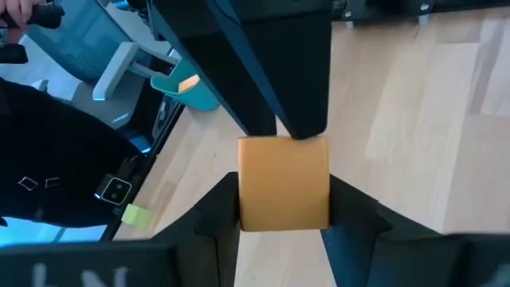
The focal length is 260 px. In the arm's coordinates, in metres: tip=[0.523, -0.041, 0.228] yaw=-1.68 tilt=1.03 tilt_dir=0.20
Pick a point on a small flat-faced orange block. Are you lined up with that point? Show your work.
Small flat-faced orange block: pixel (284, 163)
Going straight down, the gripper lands at: (279, 186)
Offset right in the picture ≈ 0.010 m
Offset up in the picture ≈ -0.004 m
Picture right, in the arm's axes = (cos(yaw), sin(yaw)) = (cos(-1.68), sin(-1.68)) = (-0.109, -0.994)
Picture up, in the arm's axes = (-sin(yaw), cos(yaw)) = (0.994, -0.109)
Move = offset right * picture right + offset up * picture up = 0.010 * (-0.109, -0.994) + (-0.004) * (0.994, -0.109) = (-0.005, -0.010) m
New position = tip + move = (0.523, -0.041) + (-0.005, -0.010) = (0.518, -0.051) m
Distance to move = sqrt((-0.005)^2 + (-0.010)^2) = 0.011 m
Lined up (within 0.02 m)? 0.011 < 0.02, so yes
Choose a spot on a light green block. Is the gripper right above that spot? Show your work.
Light green block: pixel (137, 216)
Going straight down, the gripper lands at: (279, 186)
Offset right in the picture ≈ -0.335 m
Offset up in the picture ≈ 0.093 m, ignoring height (the point only appears below the landing spot because of the viewpoint)
Picture right, in the arm's axes = (cos(yaw), sin(yaw)) = (cos(-1.68), sin(-1.68)) = (-0.109, -0.994)
Picture up, in the arm's axes = (-sin(yaw), cos(yaw)) = (0.994, -0.109)
Move = offset right * picture right + offset up * picture up = -0.335 * (-0.109, -0.994) + 0.093 * (0.994, -0.109) = (0.129, 0.323) m
New position = tip + move = (0.523, -0.041) + (0.129, 0.323) = (0.652, 0.282) m
Distance to move = sqrt(0.129^2 + 0.323^2) = 0.348 m
Lined up (within 0.02 m)? 0.348 >= 0.02, so no
